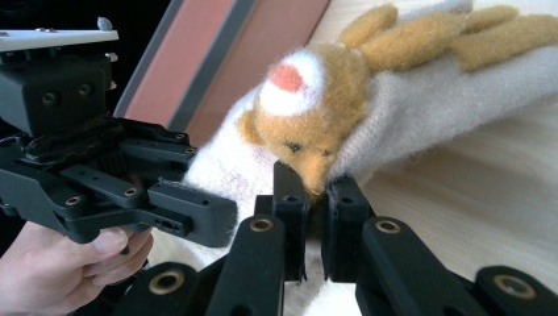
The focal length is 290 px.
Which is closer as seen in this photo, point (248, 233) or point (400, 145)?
point (248, 233)

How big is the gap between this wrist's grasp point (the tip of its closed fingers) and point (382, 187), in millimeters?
96

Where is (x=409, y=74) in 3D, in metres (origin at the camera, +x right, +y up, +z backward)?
(0.042, 0.027, -0.092)

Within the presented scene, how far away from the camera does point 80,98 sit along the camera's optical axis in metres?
0.162

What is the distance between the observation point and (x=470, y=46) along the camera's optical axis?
9.1 centimetres

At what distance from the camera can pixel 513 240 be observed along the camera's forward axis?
0.440 ft

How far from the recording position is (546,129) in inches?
5.52

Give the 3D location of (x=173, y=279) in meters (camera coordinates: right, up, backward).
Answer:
(-0.020, -0.023, -0.053)

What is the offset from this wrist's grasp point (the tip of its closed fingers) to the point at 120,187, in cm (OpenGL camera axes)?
(-8.2, -0.7, -2.0)

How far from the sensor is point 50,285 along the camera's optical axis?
17.0 cm

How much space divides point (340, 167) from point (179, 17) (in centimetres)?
36.7

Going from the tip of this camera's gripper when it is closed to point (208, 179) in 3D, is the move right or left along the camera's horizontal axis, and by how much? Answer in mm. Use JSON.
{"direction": "left", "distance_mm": 39}

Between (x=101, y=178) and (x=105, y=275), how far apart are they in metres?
0.092

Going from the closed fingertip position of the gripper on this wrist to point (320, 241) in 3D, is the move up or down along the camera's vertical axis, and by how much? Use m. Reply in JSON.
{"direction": "down", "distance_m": 0.020}

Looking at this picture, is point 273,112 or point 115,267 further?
point 115,267

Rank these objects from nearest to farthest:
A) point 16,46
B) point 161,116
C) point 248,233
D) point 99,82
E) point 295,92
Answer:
1. point 248,233
2. point 295,92
3. point 16,46
4. point 99,82
5. point 161,116

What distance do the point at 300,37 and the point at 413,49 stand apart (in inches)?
8.36

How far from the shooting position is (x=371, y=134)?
8.9 centimetres

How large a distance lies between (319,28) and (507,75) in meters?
0.229

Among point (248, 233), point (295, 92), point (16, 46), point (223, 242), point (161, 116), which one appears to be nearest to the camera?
point (248, 233)

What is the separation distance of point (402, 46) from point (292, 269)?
7.5cm

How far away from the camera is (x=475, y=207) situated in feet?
0.487

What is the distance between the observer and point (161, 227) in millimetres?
131

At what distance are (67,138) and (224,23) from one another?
14.1cm

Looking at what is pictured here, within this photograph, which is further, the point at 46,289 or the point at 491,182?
the point at 46,289

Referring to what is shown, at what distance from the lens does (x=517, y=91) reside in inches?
3.53

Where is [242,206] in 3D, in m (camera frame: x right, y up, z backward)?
(-0.014, -0.019, -0.113)
